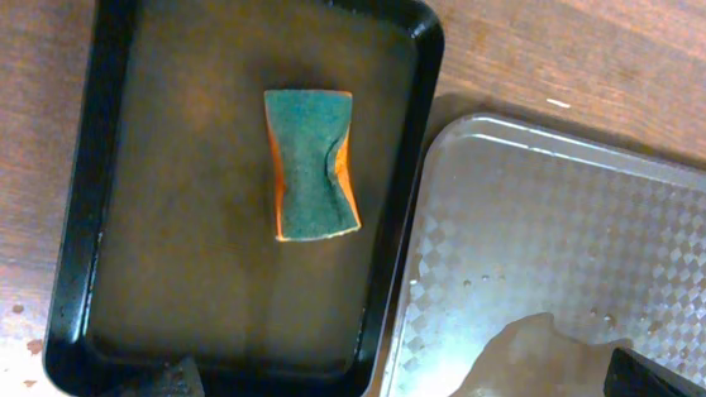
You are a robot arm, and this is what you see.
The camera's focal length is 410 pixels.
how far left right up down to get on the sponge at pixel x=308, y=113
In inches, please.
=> 2.4 left, 1.0 up
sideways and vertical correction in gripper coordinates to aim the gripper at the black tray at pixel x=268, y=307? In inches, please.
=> 3.8 left, 4.2 down
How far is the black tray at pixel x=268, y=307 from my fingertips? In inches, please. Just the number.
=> 8.7
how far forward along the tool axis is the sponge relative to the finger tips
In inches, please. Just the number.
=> 7.4
